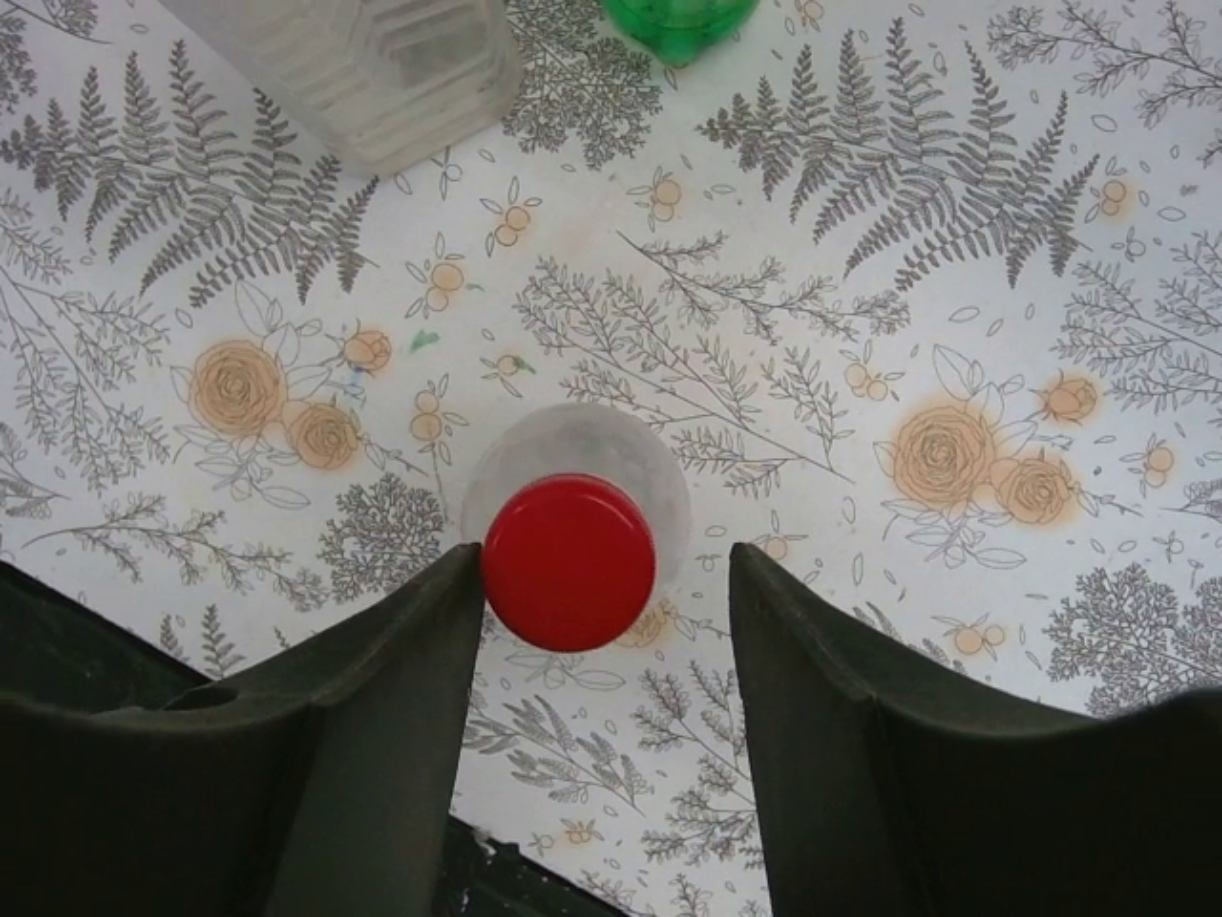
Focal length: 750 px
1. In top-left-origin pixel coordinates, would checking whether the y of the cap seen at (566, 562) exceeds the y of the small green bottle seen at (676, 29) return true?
yes
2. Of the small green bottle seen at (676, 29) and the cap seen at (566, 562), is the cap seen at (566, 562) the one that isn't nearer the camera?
no
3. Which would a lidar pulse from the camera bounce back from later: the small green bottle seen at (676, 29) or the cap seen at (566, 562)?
the small green bottle
